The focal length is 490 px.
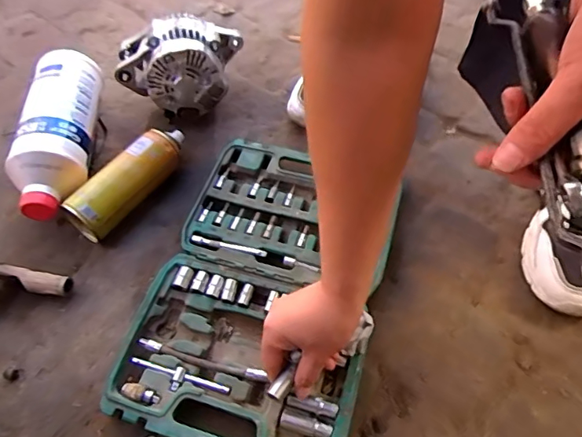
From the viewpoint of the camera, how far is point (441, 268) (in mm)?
601

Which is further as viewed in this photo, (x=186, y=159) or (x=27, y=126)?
(x=186, y=159)

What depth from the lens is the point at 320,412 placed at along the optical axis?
0.49 meters

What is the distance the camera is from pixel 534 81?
0.29m

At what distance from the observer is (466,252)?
61.1 cm

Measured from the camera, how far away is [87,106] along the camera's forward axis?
0.69 metres

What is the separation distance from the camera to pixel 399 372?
20.93 inches

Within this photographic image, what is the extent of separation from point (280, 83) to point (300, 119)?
0.384ft

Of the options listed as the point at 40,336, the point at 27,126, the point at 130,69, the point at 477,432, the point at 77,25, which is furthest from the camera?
the point at 77,25

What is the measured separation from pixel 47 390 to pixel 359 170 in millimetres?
440

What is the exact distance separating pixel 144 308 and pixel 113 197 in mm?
153

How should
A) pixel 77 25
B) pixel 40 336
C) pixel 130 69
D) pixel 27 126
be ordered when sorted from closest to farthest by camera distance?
pixel 40 336
pixel 27 126
pixel 130 69
pixel 77 25

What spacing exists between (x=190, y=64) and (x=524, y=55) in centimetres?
49.4

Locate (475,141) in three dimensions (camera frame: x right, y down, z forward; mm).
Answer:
(264, -111, 711)

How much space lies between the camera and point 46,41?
0.92m

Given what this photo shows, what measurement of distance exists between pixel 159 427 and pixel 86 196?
297 millimetres

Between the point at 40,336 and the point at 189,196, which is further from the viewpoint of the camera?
the point at 189,196

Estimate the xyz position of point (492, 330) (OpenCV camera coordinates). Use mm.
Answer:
(226, 125, 557)

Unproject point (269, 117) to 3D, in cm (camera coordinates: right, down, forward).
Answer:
(-3.4, -15.6, 76.1)

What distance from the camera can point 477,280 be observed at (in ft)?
1.92

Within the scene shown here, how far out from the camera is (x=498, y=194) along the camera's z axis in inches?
26.04

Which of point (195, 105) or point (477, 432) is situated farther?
point (195, 105)

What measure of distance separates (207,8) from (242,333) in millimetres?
642
